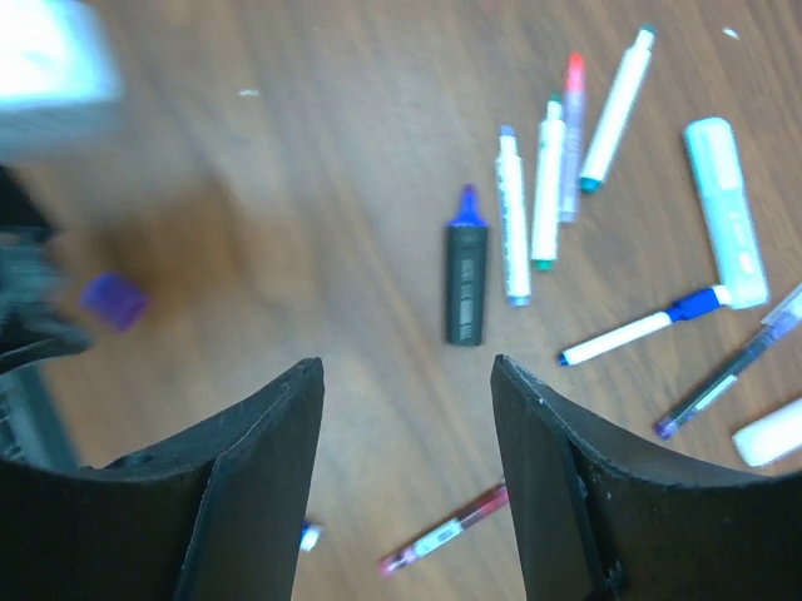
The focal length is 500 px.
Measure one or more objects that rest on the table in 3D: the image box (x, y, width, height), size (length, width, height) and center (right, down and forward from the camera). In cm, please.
light blue highlighter: [684, 116, 85, 193], [11.7, 2.6, 1.7], [20.1, -5.4, 30.0] cm
black marker: [446, 185, 43, 161], [9.5, 2.3, 1.7], [4.0, -2.1, 30.5] cm

